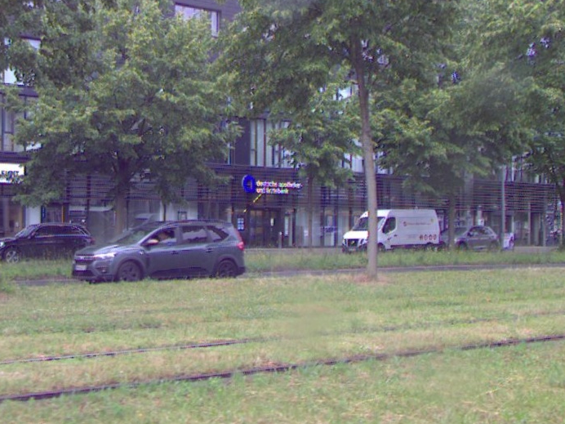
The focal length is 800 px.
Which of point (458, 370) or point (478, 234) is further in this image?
point (478, 234)

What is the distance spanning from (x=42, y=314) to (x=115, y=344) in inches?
124

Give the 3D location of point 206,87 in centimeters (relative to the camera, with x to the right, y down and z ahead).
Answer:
(-250, -397, 2668)

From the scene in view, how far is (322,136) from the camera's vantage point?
34.6m

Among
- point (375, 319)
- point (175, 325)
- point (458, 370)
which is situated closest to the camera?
point (458, 370)

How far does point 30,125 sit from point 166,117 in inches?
186

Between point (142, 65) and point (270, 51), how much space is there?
8222mm

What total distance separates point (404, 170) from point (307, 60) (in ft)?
70.5

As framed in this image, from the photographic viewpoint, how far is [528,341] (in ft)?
33.2

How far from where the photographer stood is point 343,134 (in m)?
35.4

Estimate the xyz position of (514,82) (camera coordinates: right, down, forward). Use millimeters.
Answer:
(6569, -3675, 25904)

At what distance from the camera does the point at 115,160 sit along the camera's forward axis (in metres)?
29.2

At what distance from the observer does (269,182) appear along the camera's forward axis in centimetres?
5196

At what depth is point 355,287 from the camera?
17.5 meters

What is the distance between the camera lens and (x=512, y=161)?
53219 millimetres

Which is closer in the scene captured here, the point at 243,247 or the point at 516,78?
the point at 243,247

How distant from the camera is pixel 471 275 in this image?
21.6 meters

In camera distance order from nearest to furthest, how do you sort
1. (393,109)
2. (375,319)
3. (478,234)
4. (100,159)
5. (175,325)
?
(175,325) < (375,319) < (100,159) < (393,109) < (478,234)

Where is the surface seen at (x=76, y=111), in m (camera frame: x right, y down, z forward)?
(-6.87, -3.26, 26.36)

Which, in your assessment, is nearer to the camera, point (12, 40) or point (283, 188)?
point (12, 40)

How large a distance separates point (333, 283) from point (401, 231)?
25.6 m

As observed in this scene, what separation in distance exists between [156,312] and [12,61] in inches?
208

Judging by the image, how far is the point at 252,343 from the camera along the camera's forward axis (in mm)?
9089
